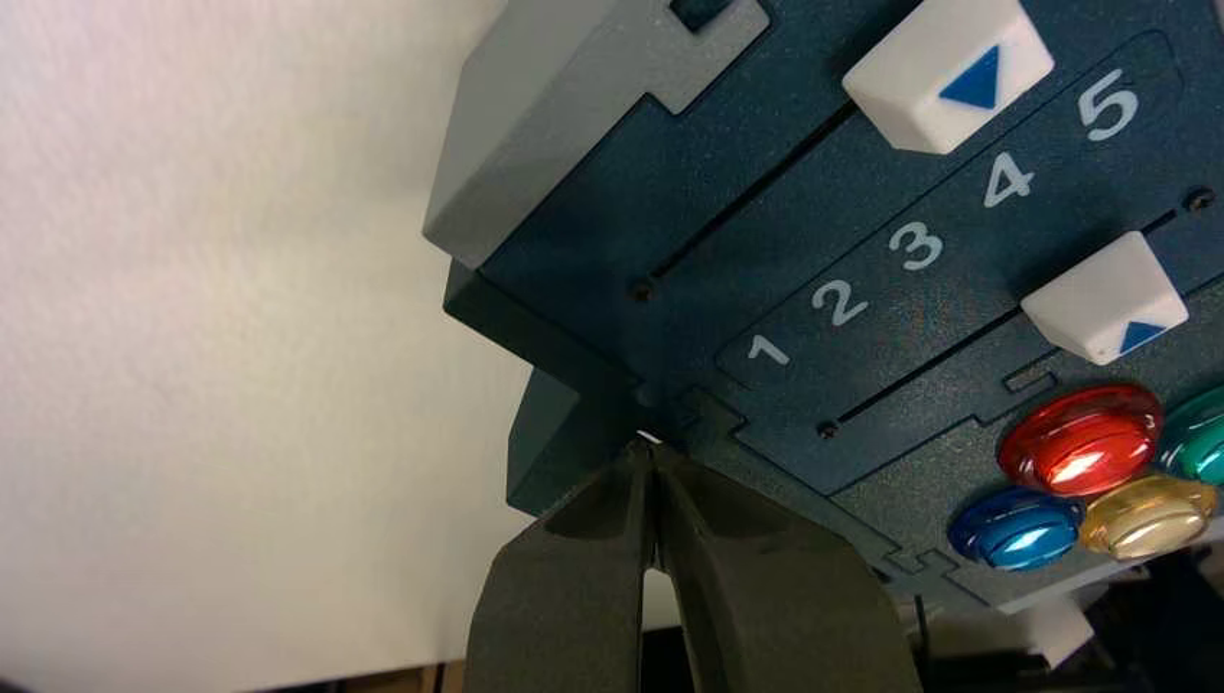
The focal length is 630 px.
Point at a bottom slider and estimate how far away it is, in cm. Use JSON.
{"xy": [1103, 299], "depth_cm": 9.5}
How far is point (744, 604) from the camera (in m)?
0.075
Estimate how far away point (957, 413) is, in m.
0.126
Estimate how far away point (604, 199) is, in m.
0.088
